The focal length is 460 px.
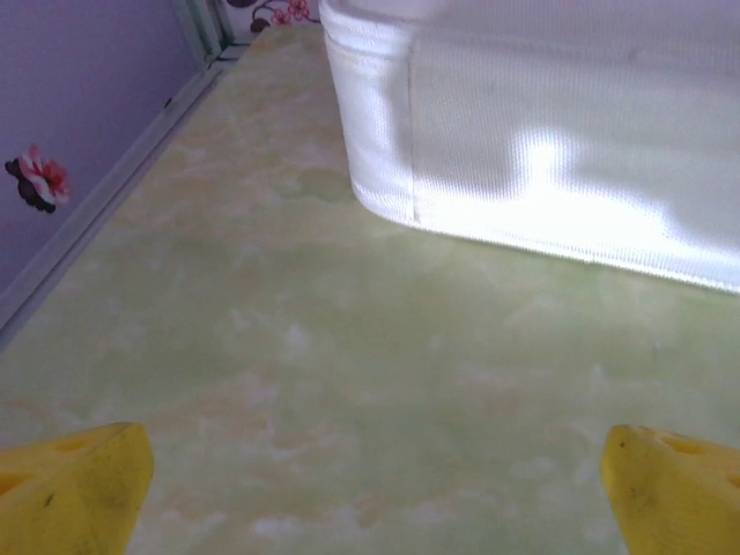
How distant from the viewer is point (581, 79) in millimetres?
140

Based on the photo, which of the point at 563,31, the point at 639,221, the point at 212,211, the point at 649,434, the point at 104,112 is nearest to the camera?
the point at 649,434

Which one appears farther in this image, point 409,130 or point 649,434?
point 409,130

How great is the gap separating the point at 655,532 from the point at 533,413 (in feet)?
0.263

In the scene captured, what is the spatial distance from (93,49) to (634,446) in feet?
1.342

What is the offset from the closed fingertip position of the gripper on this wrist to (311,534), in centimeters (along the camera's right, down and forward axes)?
(-1.9, 5.1, 4.6)

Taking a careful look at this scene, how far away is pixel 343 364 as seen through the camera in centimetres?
17.9

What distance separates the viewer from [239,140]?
0.291 m

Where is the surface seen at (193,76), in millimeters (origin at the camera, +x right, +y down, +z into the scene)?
(-171, -194, 437)

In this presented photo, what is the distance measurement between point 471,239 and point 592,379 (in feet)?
0.266

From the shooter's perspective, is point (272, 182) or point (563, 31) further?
point (272, 182)

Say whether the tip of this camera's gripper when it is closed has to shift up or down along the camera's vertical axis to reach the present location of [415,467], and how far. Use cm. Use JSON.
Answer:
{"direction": "down", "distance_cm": 3.4}

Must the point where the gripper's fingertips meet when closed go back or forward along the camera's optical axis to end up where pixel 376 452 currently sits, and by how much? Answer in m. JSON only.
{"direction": "forward", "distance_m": 0.060}

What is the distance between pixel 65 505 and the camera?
2.78 inches

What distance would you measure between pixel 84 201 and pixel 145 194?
0.335 ft

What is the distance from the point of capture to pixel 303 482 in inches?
5.98

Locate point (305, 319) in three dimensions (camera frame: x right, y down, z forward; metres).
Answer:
(-0.028, 0.018, 0.195)

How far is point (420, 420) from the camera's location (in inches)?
6.34

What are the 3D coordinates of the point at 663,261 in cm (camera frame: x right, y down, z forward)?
(11.5, -0.6, 17.7)

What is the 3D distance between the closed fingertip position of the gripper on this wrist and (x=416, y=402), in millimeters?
74

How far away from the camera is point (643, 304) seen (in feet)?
0.594

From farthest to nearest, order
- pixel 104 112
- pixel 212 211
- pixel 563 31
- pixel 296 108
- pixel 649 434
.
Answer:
pixel 104 112 → pixel 296 108 → pixel 212 211 → pixel 563 31 → pixel 649 434

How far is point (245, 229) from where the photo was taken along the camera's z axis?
0.236m

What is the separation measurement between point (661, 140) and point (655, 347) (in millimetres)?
76

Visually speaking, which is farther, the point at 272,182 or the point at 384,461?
the point at 272,182

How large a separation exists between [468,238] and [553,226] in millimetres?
40

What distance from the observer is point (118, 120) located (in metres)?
0.361
